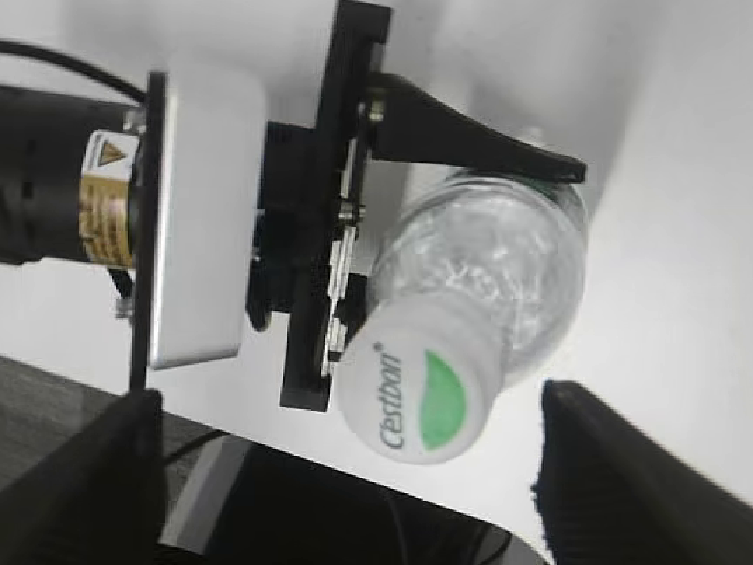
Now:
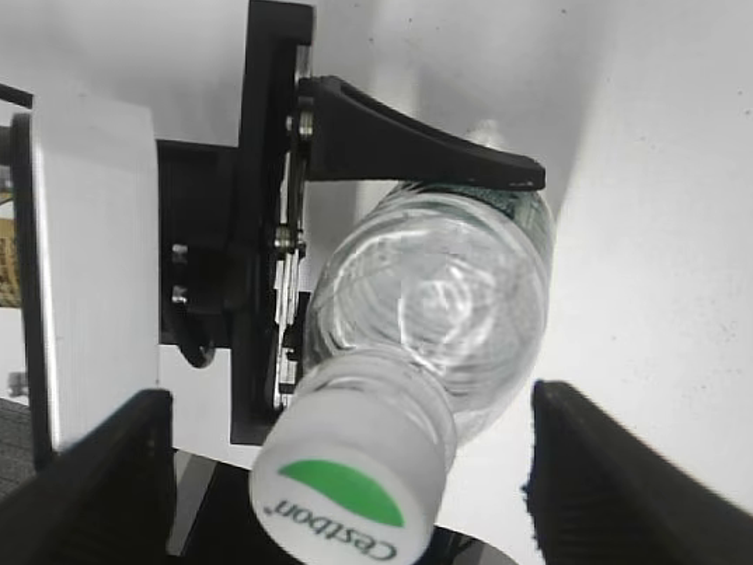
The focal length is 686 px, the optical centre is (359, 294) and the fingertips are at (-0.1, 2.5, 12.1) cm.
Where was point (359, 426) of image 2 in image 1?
[441, 323]
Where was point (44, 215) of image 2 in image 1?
[171, 154]
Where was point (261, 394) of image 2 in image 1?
[310, 362]
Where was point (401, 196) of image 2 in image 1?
[457, 179]
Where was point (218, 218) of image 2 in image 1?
[291, 187]
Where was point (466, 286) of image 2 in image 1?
[515, 253]
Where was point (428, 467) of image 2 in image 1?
[487, 366]
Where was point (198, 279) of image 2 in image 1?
[270, 240]
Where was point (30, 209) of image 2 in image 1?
[159, 149]
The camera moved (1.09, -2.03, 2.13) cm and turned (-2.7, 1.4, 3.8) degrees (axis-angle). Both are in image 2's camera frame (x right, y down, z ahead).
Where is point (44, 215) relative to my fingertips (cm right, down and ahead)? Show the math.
Same point in image 1: (171, 154)
Lens distortion: small
With the camera's turn undone = (171, 154) rotated by (2.7, -1.4, -3.8) degrees = (141, 132)
Parallax in x = 141 - 44 = 97 px
Pixels from centre = 141 - 359 = -218 px
Depth = (focal length · move right - pixels from centre · move ahead) / parallax = (686 · 1.09 - (-218) · 2.13) / 97 = (747.74 - (-464.34)) / 97 = 1212.08 / 97 = 12.5 cm
Right of the camera = (x - centre x) · depth / focal length = (44 - 359) · 12.5 / 686 = -5.7 cm
Down from the camera = (y - centre y) · depth / focal length = (215 - 294) · 12.5 / 686 = -1.4 cm
From the fingertips = (right, down, depth) - fingertips = (-5.7, -1.4, 12.5) - (-0.1, 2.5, 12.1) = (-5.6, -3.9, 0.4) cm
Between the fingers? no
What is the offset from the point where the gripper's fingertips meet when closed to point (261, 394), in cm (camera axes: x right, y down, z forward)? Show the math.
Same point in image 1: (310, 362)
Lens distortion: small
With the camera's turn undone = (310, 362) rotated by (2.7, -1.4, -3.8) degrees = (297, 333)
Parallax in y = 333 - 394 = -61 px
Pixels from centre = 333 - 294 = 39 px
Depth = (focal length · move down - pixels from centre · move ahead) / parallax = (686 · (-2.03) - 39 · 2.13) / (-61) = (-1392.58 - 83.07) / (-61) = -1475.65 / (-61) = 24.2 cm
Right of the camera = (x - centre x) · depth / focal length = (261 - 359) · 24.2 / 686 = -3.5 cm
Down from the camera = (y - centre y) · depth / focal length = (394 - 294) · 24.2 / 686 = 3.5 cm
From the fingertips = (right, down, depth) - fingertips = (-3.5, 3.5, 24.2) - (-0.1, 2.5, 12.1) = (-3.4, 1.0, 12.1) cm
Between the fingers? no
